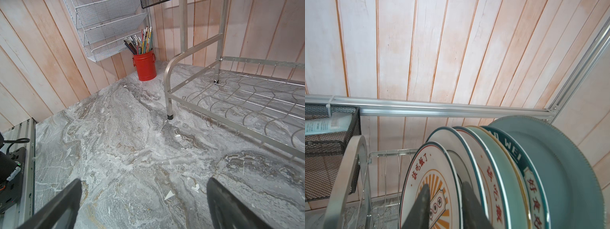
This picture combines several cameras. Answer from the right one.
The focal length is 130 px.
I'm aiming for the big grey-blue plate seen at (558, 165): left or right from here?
right
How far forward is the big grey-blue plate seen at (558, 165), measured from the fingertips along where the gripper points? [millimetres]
74
